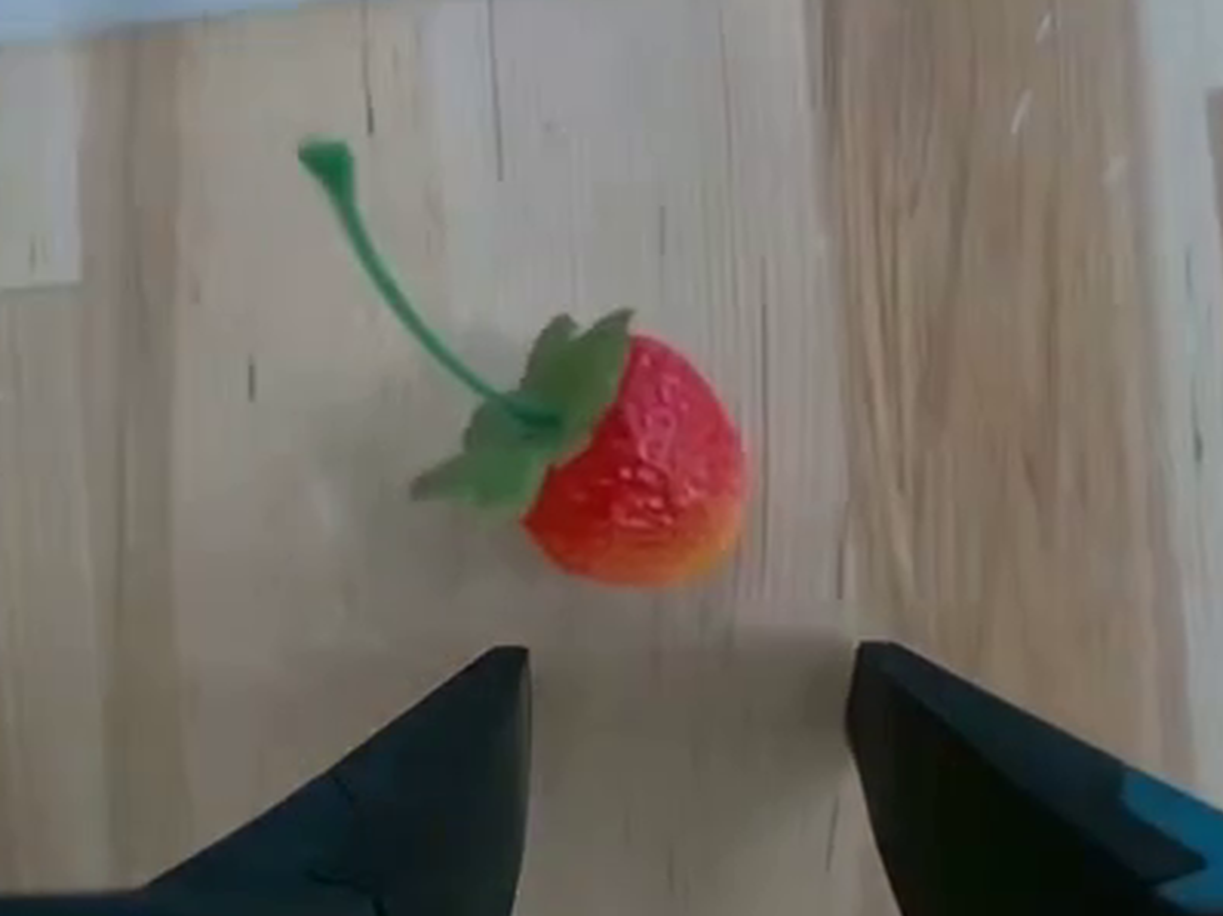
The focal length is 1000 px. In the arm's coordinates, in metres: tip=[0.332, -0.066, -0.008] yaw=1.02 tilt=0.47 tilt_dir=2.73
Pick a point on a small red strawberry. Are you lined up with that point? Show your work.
Small red strawberry: pixel (631, 462)
Going straight down, the gripper lands at: (703, 690)
Error right in the image ≈ -0.007 m
Error up in the image ≈ 0.023 m
Image right, in the arm's axes = (cos(yaw), sin(yaw)) = (cos(1.02), sin(1.02)) = (0.523, 0.852)
Image up, in the arm's axes = (-sin(yaw), cos(yaw)) = (-0.852, 0.523)
Move = error right * image right + error up * image up = -0.007 * (0.523, 0.852) + 0.023 * (-0.852, 0.523) = (-0.023, 0.006) m
Goal = tip + move = (0.332, -0.066) + (-0.023, 0.006) = (0.309, -0.060) m
Distance to move = sqrt((-0.023)^2 + 0.006^2) = 0.024 m
Lined up (within 0.02 m)? 0.024 >= 0.02, so no
